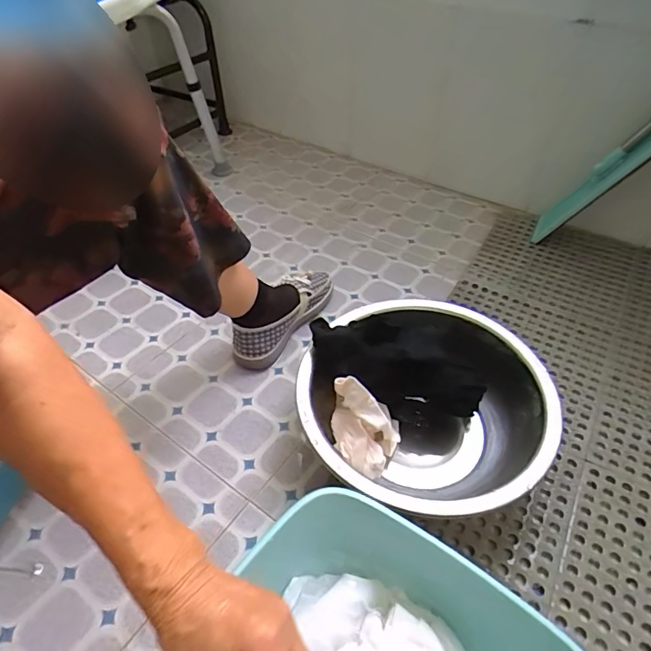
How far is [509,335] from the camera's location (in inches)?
25.31

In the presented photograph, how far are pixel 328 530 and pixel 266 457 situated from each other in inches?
7.10

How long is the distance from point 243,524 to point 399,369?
279mm

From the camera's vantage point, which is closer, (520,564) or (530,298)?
(520,564)

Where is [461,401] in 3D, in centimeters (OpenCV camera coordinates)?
(17.8, 9.9, 59.2)

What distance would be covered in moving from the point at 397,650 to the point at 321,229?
82.7 centimetres

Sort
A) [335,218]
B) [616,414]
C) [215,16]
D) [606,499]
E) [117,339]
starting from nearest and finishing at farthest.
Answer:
[606,499]
[616,414]
[117,339]
[335,218]
[215,16]

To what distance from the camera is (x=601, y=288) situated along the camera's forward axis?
904 mm

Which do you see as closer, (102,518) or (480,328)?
(102,518)

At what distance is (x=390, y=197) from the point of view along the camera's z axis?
1166 mm

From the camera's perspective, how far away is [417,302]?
2.324 ft

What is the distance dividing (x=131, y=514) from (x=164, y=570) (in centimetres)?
4.3

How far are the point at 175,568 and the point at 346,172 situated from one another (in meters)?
1.12

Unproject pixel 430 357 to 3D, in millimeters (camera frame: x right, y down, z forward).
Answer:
(136, 42, 587)

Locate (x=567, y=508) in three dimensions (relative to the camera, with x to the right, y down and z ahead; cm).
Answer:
(30.8, 23.3, 57.6)

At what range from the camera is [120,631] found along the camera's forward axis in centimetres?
49.2

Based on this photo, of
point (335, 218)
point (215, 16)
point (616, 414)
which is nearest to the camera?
point (616, 414)

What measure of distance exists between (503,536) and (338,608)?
0.756ft

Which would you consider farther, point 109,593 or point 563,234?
point 563,234

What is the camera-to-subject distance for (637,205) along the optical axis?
2.866ft

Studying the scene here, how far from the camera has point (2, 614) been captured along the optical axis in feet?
1.66

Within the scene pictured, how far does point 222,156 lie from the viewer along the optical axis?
4.185 feet

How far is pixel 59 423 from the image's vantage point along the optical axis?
0.985 ft
